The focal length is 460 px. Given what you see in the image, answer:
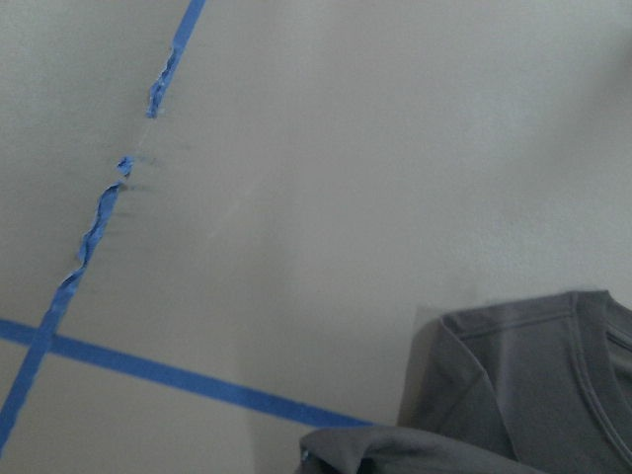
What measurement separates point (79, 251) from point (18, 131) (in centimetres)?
8.9

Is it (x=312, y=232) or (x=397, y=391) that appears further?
(x=312, y=232)

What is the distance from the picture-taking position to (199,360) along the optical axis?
9.85 inches

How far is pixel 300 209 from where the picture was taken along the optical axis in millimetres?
284

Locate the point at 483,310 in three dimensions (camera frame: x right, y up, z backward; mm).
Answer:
(99, -42, -274)

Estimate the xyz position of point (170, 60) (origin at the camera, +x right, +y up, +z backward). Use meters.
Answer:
(-0.098, 0.120, -0.307)

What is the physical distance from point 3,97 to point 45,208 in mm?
84

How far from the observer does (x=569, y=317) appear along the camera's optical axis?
0.912 ft

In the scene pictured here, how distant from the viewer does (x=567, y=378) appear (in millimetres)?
266

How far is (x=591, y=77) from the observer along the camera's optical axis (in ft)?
1.11

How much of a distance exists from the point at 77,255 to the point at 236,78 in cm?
15.1

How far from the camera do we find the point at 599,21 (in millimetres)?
359

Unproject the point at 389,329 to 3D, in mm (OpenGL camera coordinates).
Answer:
(42, -52, -266)

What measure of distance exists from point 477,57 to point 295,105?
141 mm

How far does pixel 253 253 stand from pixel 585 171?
23.2 cm

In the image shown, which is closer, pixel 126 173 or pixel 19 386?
pixel 19 386

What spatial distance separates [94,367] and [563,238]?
290 mm

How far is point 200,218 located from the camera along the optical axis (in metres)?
0.28

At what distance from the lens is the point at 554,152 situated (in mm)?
316

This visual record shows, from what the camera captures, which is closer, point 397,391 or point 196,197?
point 397,391

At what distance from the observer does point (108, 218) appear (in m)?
0.27
